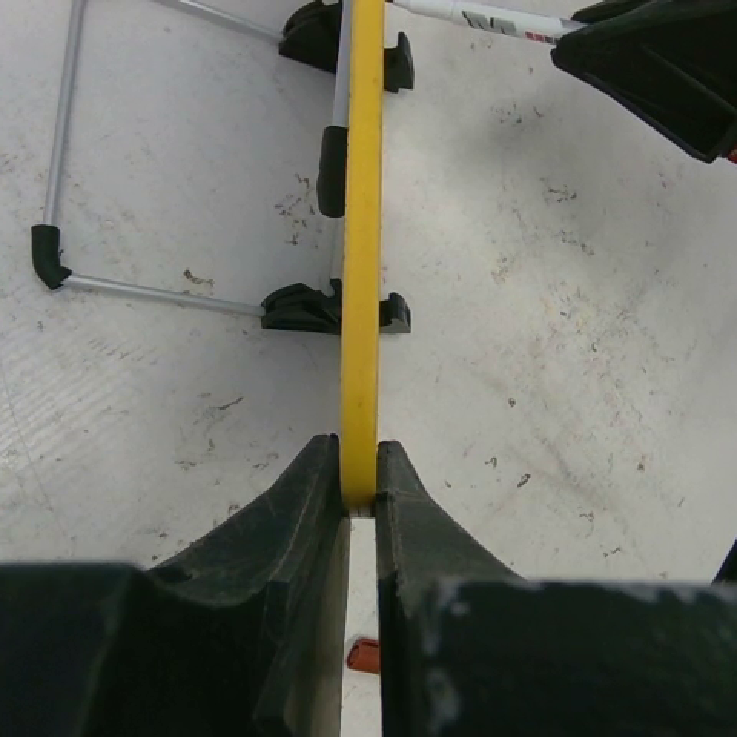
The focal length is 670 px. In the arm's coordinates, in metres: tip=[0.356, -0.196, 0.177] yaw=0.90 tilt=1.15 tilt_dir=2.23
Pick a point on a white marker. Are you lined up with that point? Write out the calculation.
White marker: at (542, 34)
Spot straight below the gripper: (194, 479)
Gap right in the image ≈ 0.109 m
Gap up in the image ≈ 0.189 m
Image right, in the arm's axes = (cos(yaw), sin(yaw)) = (cos(0.90), sin(0.90)) = (0.622, 0.783)
Image up, in the arm's axes = (-sin(yaw), cos(yaw)) = (-0.783, 0.622)
Move = gap right × image right + gap up × image up = 0.109 × (0.622, 0.783) + 0.189 × (-0.783, 0.622) = (-0.080, 0.203) m
New position = tip + move = (0.356, -0.196) + (-0.080, 0.203) = (0.276, 0.007) m
Length of the move = √((-0.080)² + 0.203²) = 0.218 m
Lined up (within 0.02 m)? 0.218 ≥ 0.02, so no
